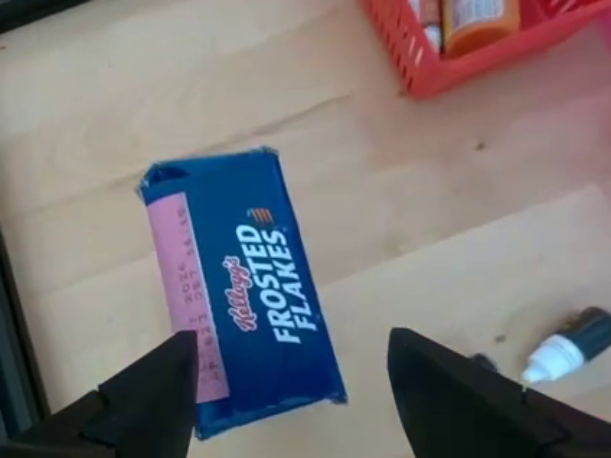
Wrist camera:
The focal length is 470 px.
Judging by the picture, is the orange bottle at (479,20) right of the gripper or left of it? Answer in JSON.
=> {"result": "right"}
Right or left — which way should the gripper go to back away from the red basket at (405,42)? Answer in JSON.
=> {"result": "left"}
Does a 8.3 centimeters forward stroke of the gripper carry the fingertips past the red basket at (405,42)? Answer in JSON.
=> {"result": false}
